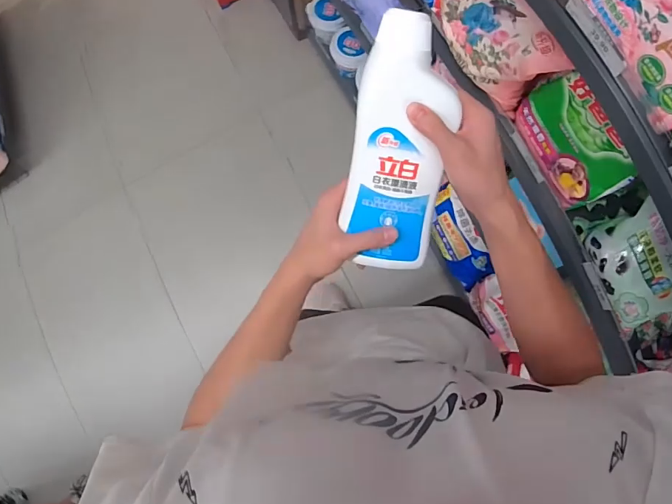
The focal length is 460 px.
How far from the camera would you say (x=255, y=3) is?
1.72m

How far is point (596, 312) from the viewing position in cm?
76.8

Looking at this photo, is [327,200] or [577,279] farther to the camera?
[577,279]

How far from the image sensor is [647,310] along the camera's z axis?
24.84 inches

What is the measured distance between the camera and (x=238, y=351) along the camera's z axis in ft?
1.58

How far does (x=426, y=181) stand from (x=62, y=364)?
5.776 ft

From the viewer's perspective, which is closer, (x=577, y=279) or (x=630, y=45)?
(x=630, y=45)

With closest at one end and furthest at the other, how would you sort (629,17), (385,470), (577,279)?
(385,470)
(629,17)
(577,279)

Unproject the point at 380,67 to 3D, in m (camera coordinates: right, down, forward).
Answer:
(0.039, -0.154, 0.358)

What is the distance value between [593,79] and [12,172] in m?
2.14

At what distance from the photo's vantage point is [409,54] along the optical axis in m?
0.34

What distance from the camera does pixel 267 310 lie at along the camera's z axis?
0.47m

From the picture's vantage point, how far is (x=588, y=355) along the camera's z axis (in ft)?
1.38

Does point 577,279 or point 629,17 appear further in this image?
point 577,279

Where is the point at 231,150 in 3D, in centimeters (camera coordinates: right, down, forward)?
(-41.0, -39.8, 172.5)

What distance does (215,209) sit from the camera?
168.7 centimetres

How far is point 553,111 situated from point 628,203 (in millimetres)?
233

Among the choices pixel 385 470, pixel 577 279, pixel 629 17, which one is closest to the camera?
pixel 385 470

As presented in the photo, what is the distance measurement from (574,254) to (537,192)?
0.14 meters

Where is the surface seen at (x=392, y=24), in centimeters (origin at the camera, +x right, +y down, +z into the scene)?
(4.9, -18.8, 34.2)

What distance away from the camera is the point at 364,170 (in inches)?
15.90

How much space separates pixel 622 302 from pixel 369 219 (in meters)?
0.54

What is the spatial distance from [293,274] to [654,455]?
0.36m
